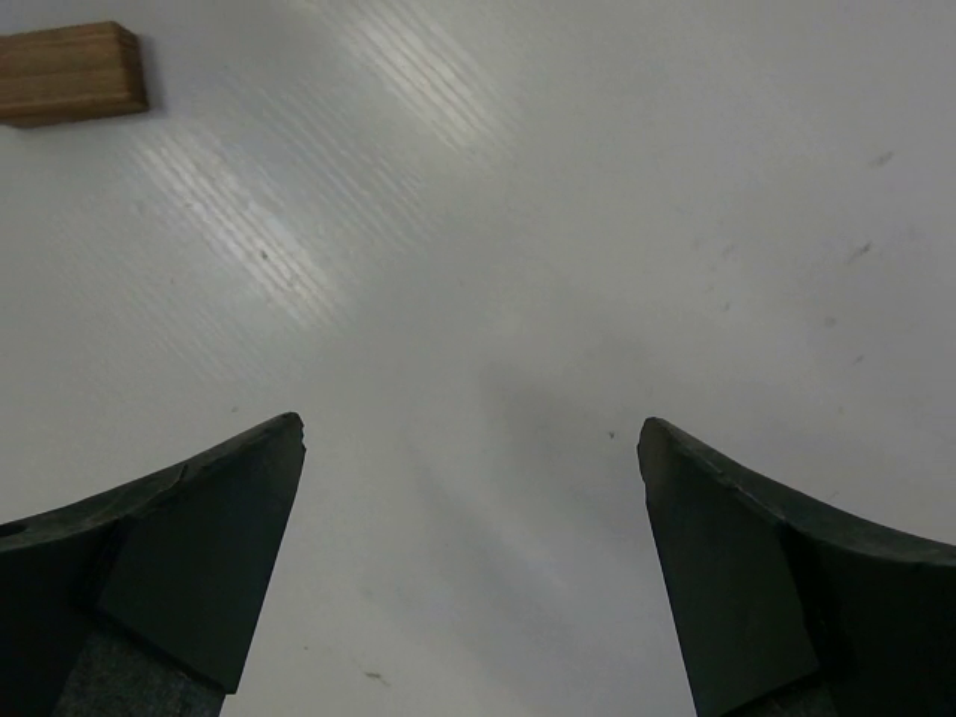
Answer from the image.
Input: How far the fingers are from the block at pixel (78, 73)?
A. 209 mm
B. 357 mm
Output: A
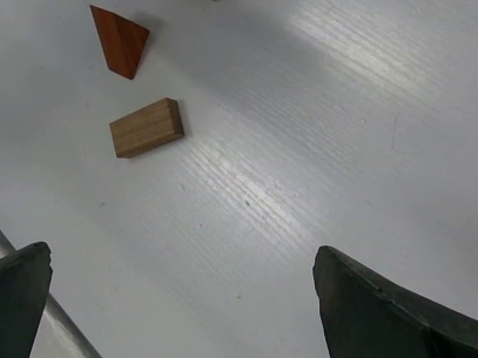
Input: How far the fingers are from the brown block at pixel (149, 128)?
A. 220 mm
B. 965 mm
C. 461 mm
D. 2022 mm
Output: A
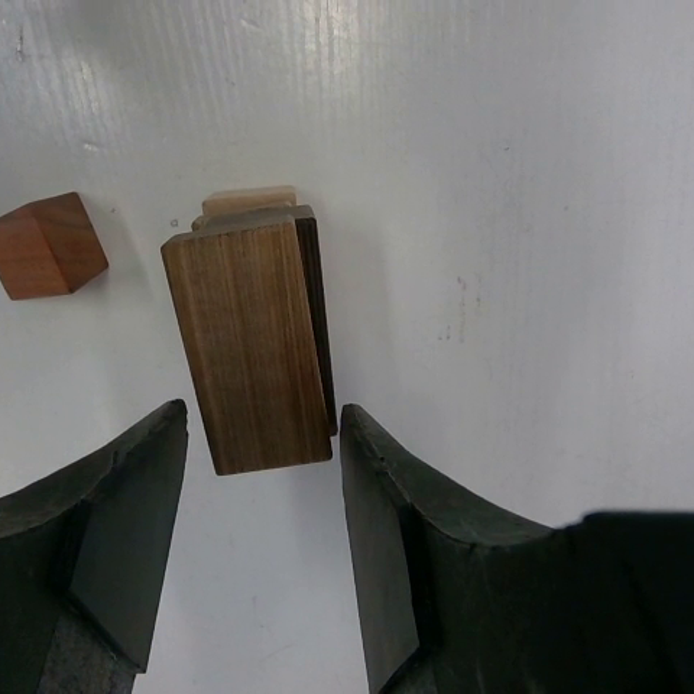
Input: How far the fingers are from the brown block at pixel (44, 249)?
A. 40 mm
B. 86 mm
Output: B
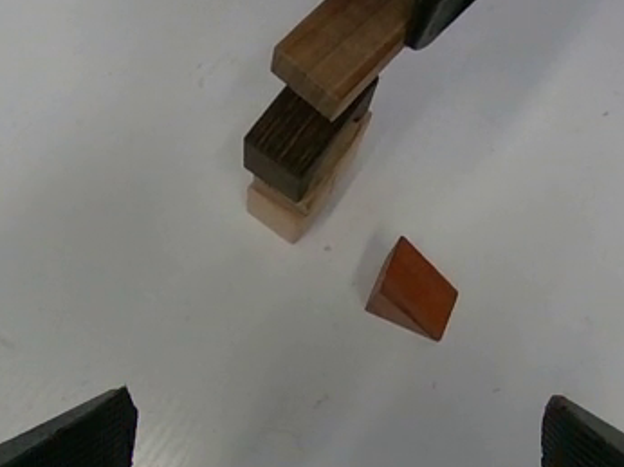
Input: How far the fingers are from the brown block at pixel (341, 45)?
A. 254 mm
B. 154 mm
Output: B
